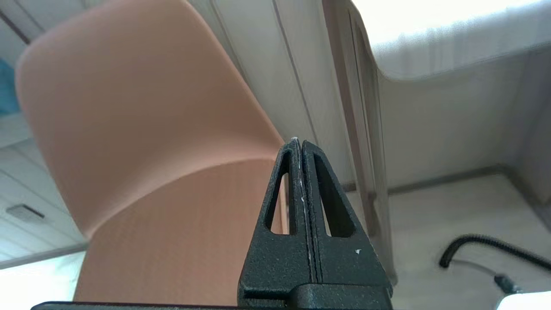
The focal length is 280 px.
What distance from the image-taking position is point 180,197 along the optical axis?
61.7cm

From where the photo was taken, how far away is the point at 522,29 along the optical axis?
0.243 metres

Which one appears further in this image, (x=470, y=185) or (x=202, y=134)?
(x=470, y=185)

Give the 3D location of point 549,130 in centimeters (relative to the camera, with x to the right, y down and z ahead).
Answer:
(72.8, -7.7, 73.2)

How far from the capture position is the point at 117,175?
647 millimetres

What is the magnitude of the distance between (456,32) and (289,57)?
49.7 centimetres

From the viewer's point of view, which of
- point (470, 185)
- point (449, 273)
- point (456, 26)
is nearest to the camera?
point (456, 26)

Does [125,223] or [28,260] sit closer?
[125,223]

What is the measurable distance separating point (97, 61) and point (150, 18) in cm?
13.5

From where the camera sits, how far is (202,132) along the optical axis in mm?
650

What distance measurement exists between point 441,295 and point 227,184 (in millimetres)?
690

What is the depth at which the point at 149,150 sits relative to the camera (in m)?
0.647

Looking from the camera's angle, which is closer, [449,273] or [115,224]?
[115,224]

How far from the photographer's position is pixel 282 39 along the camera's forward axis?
2.185 ft

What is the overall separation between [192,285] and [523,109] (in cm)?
93.8

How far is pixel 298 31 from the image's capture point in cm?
65.4

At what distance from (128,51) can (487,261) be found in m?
1.054

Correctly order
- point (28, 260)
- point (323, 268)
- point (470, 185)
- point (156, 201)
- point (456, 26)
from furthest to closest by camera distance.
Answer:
point (28, 260) > point (470, 185) > point (156, 201) > point (456, 26) > point (323, 268)

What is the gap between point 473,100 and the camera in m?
0.730

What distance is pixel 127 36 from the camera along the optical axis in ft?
1.691

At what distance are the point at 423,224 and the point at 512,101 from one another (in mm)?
434

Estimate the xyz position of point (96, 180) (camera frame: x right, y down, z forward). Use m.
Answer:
(-0.401, 0.047, 0.623)

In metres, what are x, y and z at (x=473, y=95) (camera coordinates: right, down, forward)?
(0.516, -0.166, 0.719)
